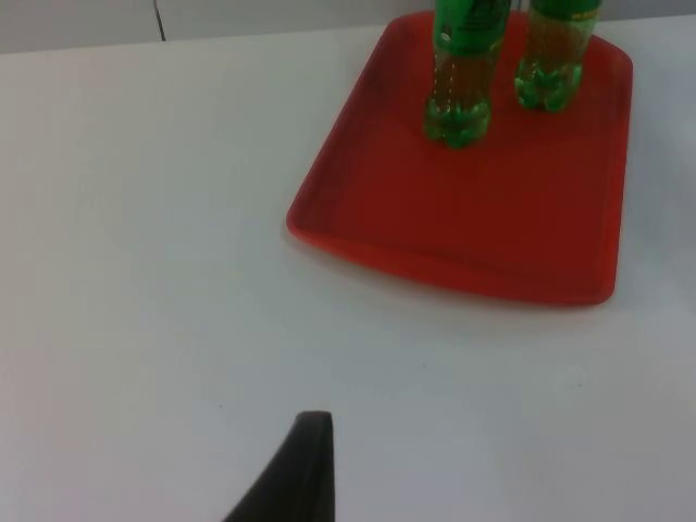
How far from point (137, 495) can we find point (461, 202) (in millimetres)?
333

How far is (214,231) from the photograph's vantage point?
544 mm

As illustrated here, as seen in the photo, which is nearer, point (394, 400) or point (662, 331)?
point (394, 400)

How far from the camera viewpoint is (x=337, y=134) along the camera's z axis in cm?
60.1

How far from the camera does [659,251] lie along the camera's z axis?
53.3 cm

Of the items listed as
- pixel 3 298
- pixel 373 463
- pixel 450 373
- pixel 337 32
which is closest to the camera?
pixel 373 463

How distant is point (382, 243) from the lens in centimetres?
53.0

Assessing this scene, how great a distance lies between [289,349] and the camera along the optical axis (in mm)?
471

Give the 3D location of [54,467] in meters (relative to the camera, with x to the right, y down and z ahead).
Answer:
(-0.184, 0.120, 0.416)

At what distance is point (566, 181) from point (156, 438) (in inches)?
15.39

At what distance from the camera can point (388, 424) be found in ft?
1.427

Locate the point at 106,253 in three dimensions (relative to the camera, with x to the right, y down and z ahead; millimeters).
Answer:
(-194, -15, 528)

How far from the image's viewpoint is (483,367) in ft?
1.519

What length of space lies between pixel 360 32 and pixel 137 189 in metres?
0.320

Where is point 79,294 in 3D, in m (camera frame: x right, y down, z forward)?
(-0.204, 0.016, 0.502)

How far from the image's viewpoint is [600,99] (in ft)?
2.140

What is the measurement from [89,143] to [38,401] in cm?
26.7

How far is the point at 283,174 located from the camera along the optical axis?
23.20 inches

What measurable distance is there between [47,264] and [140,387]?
0.467ft

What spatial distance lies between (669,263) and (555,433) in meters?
0.186

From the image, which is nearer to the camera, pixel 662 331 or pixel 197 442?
pixel 197 442

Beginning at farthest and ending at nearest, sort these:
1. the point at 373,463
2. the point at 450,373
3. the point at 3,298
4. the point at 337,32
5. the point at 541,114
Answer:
the point at 337,32
the point at 541,114
the point at 3,298
the point at 450,373
the point at 373,463

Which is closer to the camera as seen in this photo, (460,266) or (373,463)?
(373,463)
